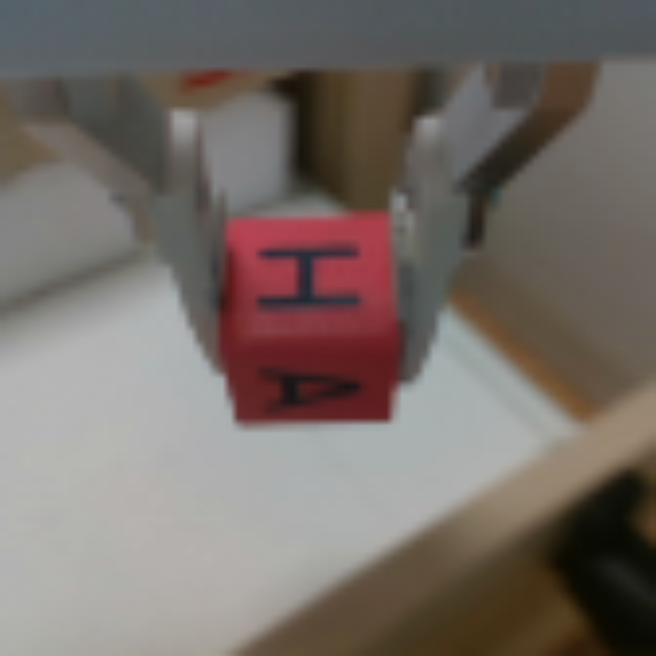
<question>Work out how far the point at column 113, row 449 is from the camera's viewpoint. In millimeters, please. Just the number.</question>
<answer>304</answer>
<question>Guess how far the point at column 11, row 441 is from the lens. In millimeters, please. Just the number.</question>
<answer>306</answer>
<question>In terms of distance to the camera, which is greater: the point at column 42, row 456 or the point at column 347, row 199?</question>
<answer>point at column 347, row 199</answer>
<question>Okay, how far behind the point at column 331, row 495 does the point at column 253, row 121 sit (millimeters)? Just the number.</question>
<answer>91</answer>
<question>Give the depth of the point at column 105, row 331 relative to the camera. In millimeters, please. Just the number.</question>
<answer>343</answer>
<question>Estimate the distance that separates the point at column 105, row 331 and the point at column 113, row 449. In millimeters, please. Just the number.</question>
<answer>59</answer>
